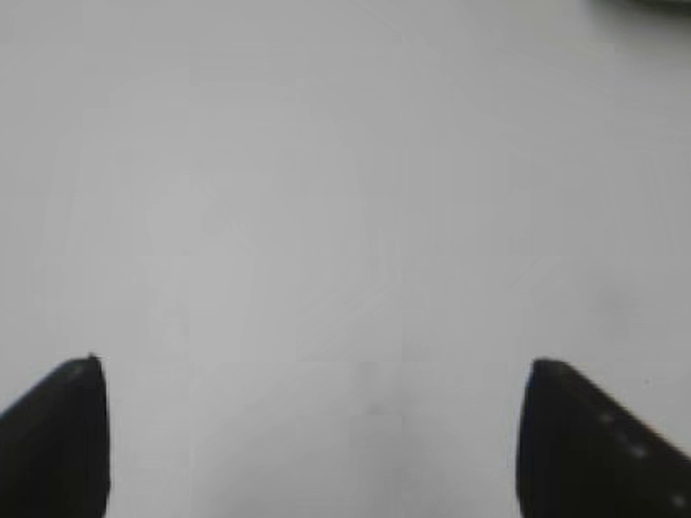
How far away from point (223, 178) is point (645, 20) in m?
0.217

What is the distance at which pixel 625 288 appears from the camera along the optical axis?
1.180ft

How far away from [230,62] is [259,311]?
117 mm

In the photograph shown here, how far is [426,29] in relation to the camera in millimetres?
385

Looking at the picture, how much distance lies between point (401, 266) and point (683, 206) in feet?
0.428

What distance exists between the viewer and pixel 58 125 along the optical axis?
352mm

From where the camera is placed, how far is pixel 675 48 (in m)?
0.393

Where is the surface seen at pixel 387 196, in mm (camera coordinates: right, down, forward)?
(19, -28, 362)

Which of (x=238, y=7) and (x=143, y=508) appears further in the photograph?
(x=238, y=7)

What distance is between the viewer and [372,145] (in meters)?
0.368

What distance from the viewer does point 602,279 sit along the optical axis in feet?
1.181

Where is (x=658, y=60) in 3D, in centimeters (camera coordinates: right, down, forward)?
(14.8, -9.4, 39.2)

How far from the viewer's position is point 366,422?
335mm

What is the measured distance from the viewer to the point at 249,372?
336 millimetres

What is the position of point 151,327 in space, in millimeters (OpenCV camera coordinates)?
(-80, 28, 335)

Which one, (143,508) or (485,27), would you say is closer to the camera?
(143,508)

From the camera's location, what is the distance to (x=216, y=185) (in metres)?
0.354

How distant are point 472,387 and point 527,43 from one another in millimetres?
165

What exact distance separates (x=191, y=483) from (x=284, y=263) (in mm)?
96

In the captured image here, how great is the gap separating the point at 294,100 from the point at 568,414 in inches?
11.23
